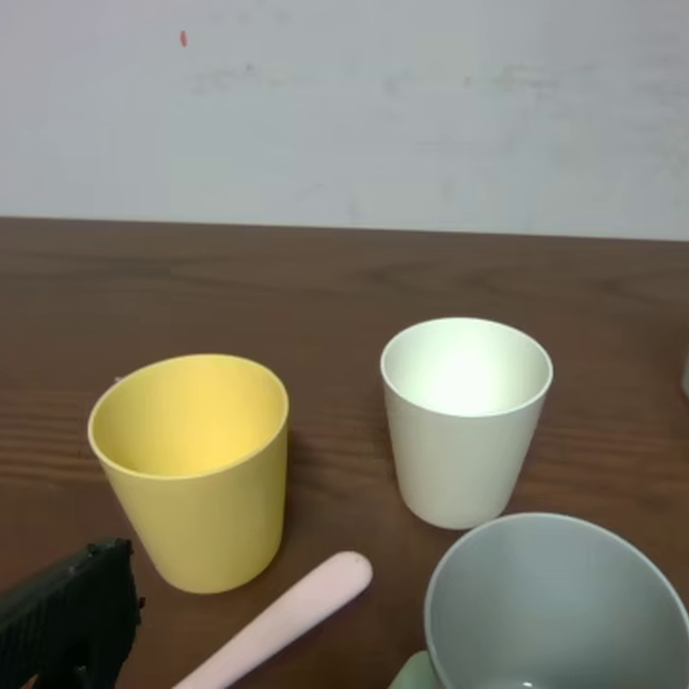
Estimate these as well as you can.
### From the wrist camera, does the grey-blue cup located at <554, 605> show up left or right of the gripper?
right

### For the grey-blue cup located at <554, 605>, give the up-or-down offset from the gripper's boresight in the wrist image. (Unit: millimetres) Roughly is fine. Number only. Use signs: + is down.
+106

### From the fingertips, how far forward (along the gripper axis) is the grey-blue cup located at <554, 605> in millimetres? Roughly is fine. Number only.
85

